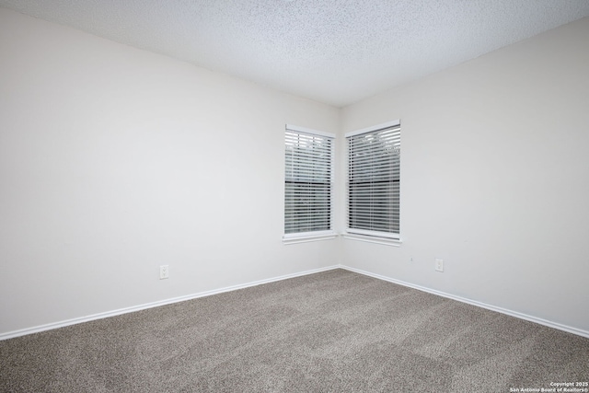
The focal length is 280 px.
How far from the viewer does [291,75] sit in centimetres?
323

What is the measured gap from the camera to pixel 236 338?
213cm

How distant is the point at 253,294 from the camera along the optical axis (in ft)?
10.2

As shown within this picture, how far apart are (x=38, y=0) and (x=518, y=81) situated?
3952 millimetres

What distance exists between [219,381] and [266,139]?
8.76 feet

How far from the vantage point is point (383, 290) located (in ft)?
10.7

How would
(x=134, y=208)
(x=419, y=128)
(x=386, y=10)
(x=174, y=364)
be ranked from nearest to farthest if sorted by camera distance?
(x=174, y=364) < (x=386, y=10) < (x=134, y=208) < (x=419, y=128)

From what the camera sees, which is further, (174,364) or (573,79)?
(573,79)

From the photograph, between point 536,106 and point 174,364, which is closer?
point 174,364

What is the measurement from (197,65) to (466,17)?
253cm

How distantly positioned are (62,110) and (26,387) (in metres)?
1.98

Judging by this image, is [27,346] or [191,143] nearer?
[27,346]

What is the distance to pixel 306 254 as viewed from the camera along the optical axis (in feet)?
13.0

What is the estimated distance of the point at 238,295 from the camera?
3.08 m

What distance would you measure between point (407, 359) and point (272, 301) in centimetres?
144

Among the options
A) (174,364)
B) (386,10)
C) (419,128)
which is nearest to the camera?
(174,364)

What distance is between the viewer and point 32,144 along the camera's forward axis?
2.23 metres

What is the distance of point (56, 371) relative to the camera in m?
1.71

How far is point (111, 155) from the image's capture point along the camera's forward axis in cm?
255

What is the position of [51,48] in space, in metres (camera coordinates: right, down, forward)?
(-2.00, -1.21, 2.31)

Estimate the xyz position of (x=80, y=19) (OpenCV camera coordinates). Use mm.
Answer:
(-1727, -1426, 2271)

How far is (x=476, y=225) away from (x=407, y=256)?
874 mm

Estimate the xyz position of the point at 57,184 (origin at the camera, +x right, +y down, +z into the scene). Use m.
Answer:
(-1.96, -0.10, 2.32)
